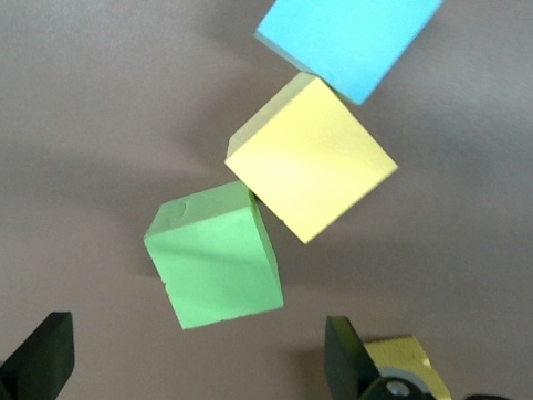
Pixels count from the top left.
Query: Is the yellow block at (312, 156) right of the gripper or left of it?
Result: right
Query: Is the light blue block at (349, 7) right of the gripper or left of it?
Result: right
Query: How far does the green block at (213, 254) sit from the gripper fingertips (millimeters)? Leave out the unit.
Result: 66
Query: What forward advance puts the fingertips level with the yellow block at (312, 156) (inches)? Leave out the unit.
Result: 2.0
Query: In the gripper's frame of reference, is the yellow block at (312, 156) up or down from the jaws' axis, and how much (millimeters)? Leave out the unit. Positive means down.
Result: -67
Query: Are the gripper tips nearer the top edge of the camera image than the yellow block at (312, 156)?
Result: no
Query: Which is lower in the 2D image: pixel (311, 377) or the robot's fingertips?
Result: pixel (311, 377)
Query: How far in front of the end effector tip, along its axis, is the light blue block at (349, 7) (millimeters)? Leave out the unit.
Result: 39
